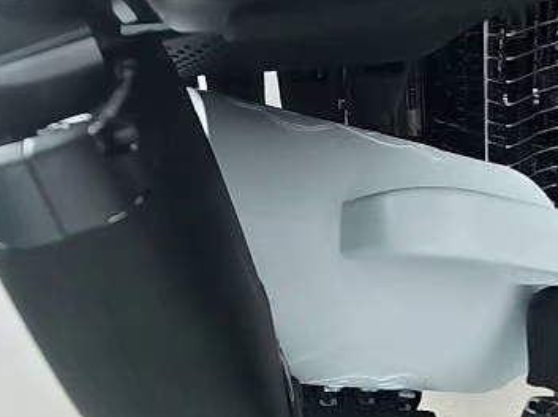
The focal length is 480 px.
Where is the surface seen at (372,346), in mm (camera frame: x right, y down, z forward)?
(24, 35, 122)

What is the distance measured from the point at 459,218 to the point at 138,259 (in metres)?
0.077

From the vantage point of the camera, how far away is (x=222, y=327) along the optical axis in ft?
0.266

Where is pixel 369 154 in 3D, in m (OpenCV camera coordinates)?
(0.021, -0.013, 0.112)

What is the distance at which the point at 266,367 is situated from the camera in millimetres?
89

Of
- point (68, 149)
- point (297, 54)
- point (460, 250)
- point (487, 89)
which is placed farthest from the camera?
point (487, 89)

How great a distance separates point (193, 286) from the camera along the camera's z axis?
0.076m

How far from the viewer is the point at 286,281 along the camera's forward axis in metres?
0.114

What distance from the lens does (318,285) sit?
11.5cm

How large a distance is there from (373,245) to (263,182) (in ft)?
0.096

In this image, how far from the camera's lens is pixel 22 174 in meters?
0.059

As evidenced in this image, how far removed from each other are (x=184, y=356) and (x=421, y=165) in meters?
0.071

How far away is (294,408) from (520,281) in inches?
2.89

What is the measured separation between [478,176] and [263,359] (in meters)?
0.072

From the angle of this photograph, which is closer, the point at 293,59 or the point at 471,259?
the point at 293,59

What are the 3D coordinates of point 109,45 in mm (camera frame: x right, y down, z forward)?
(-22, -22, 62)

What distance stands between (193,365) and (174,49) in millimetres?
54

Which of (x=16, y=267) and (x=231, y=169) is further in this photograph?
(x=231, y=169)

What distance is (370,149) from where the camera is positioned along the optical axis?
0.370ft

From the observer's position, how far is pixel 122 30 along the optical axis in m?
0.063

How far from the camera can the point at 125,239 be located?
0.216 feet

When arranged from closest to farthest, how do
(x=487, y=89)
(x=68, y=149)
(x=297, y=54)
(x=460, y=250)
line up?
1. (x=68, y=149)
2. (x=297, y=54)
3. (x=460, y=250)
4. (x=487, y=89)

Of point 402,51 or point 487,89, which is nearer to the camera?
point 402,51
